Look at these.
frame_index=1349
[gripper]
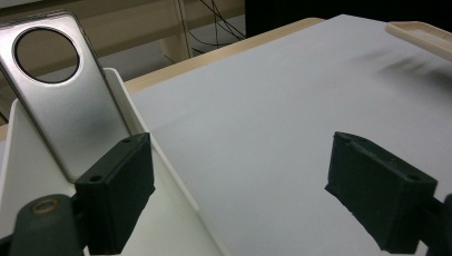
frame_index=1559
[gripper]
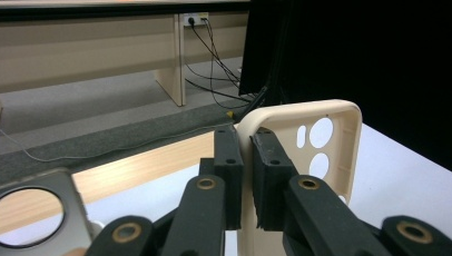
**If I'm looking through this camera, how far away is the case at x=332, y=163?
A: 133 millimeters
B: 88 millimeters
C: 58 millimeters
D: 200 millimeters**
D

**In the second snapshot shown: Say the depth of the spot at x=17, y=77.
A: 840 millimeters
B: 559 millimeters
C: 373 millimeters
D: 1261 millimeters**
D

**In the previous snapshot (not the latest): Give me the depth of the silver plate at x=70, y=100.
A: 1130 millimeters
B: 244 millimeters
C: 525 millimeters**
B

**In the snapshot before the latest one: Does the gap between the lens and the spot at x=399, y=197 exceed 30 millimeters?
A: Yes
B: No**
A

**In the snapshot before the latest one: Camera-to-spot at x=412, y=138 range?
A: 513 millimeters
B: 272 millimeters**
B

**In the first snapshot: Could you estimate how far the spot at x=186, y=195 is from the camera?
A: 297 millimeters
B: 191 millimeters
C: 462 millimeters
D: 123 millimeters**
D

